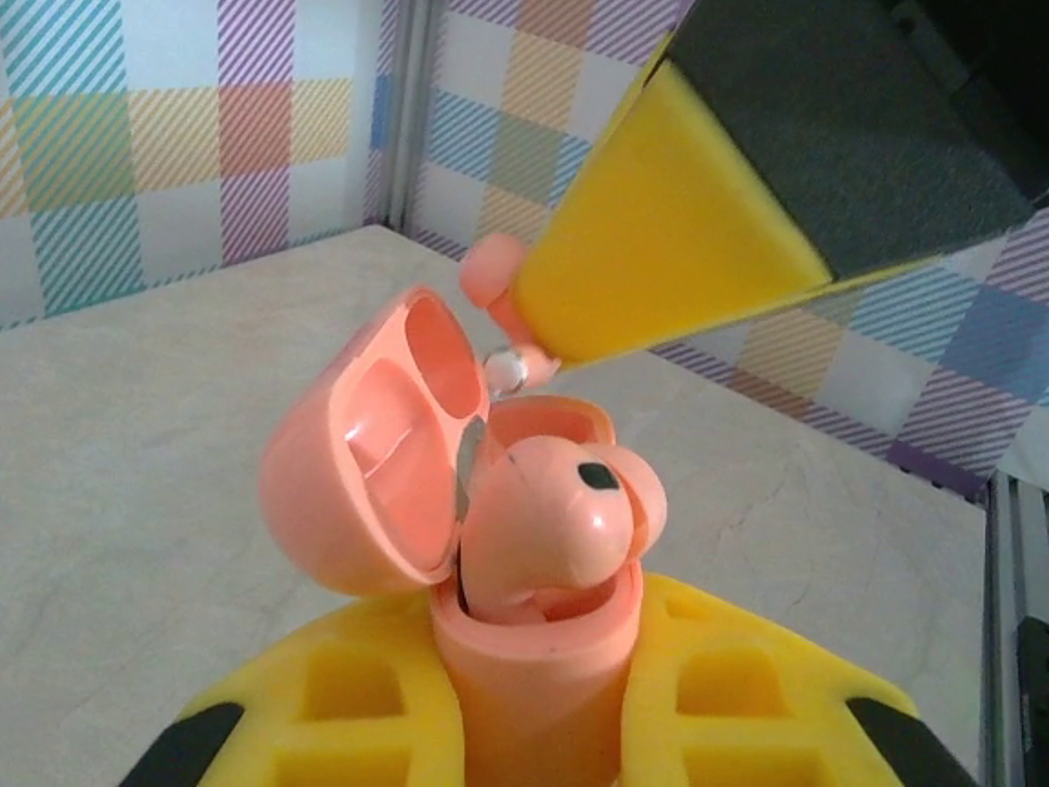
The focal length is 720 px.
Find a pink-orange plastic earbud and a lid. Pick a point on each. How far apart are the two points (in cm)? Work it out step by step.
Pink-orange plastic earbud: pixel (560, 514), depth ≈ 6.9 cm
Lid: pixel (357, 481), depth ≈ 6.7 cm
Offset across the image ≈ 1.9 cm
Depth offset = 6.9 − 6.7 = 0.2 cm
Total distance = √(offset across the image² + depth offset²) = √(1.9² + 0.2²) = 1.9 cm
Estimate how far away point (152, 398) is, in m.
0.514
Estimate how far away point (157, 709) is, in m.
0.328
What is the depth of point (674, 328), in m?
0.095
